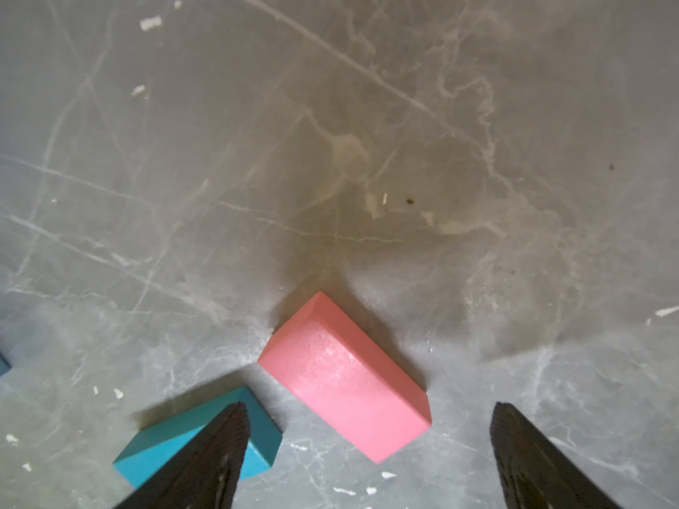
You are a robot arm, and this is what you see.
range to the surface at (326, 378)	98 millimeters
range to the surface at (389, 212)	94 millimeters
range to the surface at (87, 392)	132 millimeters
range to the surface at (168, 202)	101 millimeters
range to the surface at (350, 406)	101 millimeters
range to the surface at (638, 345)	99 millimeters
